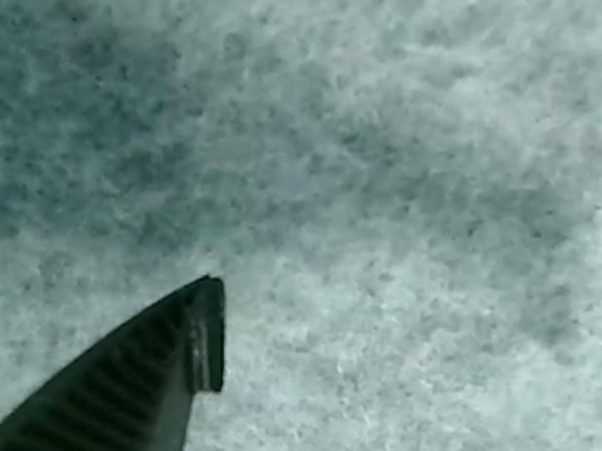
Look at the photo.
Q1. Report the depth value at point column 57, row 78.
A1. 12.0cm

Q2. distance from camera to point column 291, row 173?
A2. 12.7cm

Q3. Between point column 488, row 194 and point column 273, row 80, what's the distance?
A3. 4.4cm

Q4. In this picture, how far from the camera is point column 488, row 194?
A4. 13.0cm

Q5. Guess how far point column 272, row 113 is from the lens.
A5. 12.3cm

